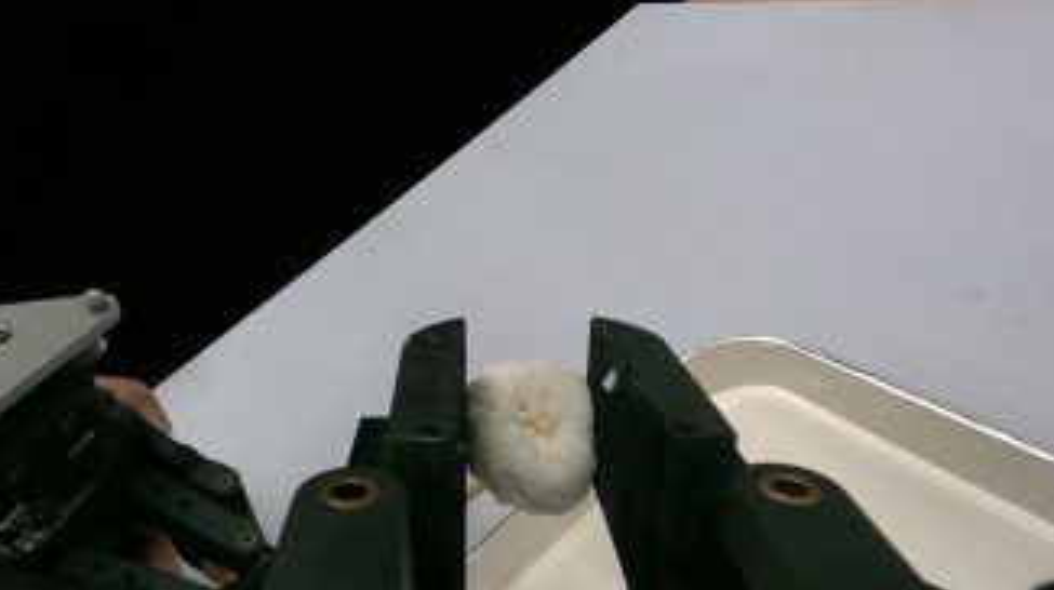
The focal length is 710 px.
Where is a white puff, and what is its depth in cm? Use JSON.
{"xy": [530, 413], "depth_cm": 9.3}
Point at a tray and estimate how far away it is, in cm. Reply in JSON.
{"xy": [1003, 520], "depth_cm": 18.0}
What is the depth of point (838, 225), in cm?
28.5
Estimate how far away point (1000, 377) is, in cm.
20.8
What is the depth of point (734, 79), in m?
0.408
